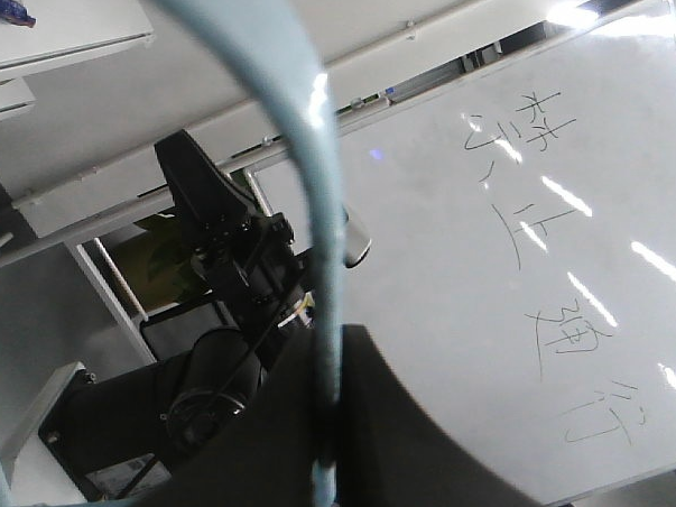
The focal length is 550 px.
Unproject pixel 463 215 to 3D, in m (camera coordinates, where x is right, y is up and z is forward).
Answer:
(0.261, 0.078, 1.153)

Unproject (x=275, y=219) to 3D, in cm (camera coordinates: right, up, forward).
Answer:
(-4.8, 2.6, 42.1)

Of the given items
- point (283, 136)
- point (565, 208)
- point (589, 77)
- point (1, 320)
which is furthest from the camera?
point (1, 320)

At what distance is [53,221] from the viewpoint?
1480 mm

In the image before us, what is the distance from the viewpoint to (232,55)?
0.07 meters

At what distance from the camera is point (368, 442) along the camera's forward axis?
7.7 centimetres

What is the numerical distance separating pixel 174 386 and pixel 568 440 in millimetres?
1208

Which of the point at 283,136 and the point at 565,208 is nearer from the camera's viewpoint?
the point at 283,136

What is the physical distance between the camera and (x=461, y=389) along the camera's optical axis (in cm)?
131.2

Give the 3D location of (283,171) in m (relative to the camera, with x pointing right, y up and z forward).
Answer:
(-0.113, 0.169, 1.126)

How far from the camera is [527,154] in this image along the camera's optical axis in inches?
43.46

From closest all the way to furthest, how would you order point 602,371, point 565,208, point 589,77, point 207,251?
point 207,251
point 589,77
point 565,208
point 602,371

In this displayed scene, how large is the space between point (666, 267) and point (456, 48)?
67.0 centimetres

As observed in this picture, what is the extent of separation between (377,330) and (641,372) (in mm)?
609

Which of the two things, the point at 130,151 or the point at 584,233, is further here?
the point at 130,151

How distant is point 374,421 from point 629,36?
1.16 m

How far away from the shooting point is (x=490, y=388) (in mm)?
1310

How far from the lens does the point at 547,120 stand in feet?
3.54

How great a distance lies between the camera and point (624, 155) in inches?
43.49

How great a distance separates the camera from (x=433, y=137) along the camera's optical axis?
3.580 ft

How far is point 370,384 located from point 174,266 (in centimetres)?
181.9

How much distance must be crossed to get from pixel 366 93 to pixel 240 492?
134.5 centimetres
